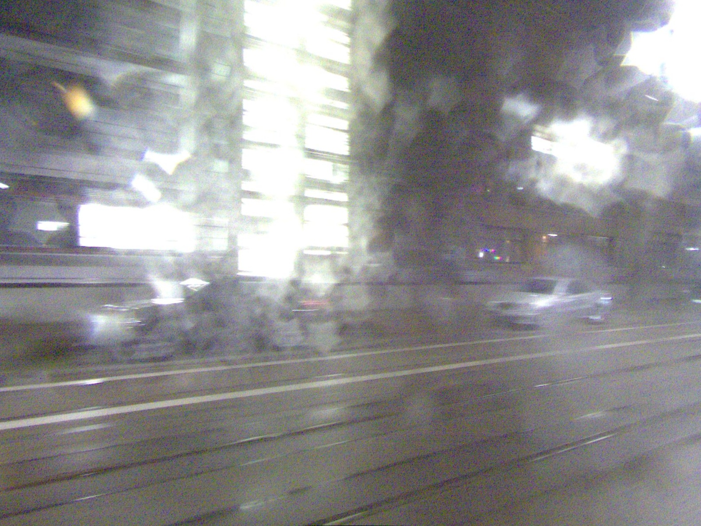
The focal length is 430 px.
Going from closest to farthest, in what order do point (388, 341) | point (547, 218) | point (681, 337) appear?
point (388, 341) → point (681, 337) → point (547, 218)

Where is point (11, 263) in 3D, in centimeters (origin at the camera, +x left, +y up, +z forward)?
(1329, 0, 1713)

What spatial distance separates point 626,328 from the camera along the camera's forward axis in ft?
40.6

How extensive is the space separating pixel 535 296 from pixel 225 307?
8.94 metres

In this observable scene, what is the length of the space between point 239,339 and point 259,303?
728 millimetres

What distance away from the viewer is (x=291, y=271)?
19615 mm

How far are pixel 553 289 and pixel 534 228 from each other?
20.2 m

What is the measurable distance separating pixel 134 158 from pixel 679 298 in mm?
25124

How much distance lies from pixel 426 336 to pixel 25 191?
1602 cm

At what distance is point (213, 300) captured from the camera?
7814 mm

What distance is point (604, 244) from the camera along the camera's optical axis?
1517 inches

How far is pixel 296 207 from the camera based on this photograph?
1969 centimetres

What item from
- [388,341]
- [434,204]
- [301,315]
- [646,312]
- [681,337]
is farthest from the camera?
[434,204]

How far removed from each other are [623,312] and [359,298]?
32.5ft

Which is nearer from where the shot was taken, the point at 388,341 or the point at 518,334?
the point at 388,341

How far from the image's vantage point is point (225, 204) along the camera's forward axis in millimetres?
16803

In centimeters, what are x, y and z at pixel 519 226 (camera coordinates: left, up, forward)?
(-1292, 264, 3269)

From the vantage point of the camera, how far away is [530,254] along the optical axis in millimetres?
33856

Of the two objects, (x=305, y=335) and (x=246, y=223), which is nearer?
(x=305, y=335)

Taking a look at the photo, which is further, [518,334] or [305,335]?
[518,334]

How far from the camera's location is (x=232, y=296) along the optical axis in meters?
8.86

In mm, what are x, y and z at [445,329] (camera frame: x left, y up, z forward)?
(-2347, -1583, 10621)

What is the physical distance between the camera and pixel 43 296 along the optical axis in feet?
34.1
